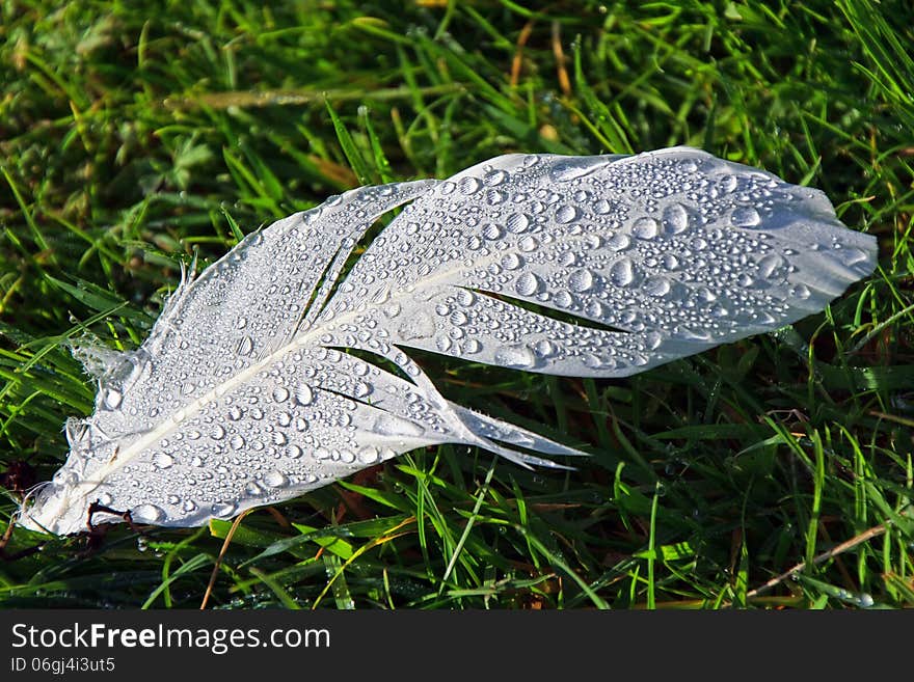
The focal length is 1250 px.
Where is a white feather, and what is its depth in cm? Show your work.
Position in the image: (449, 297)
Opposite edges: (25, 509), (823, 197)
Size in the image = √((823 - 25)² + (509 - 197)²) = 857 px
Real size ≈ 10.3 cm
Depth = focal length · real size / size in the image = 1250 · 10.3 / 857 = 15.0 cm
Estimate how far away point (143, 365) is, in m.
0.16
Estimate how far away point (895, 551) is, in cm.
15.1
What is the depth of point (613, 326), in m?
0.15
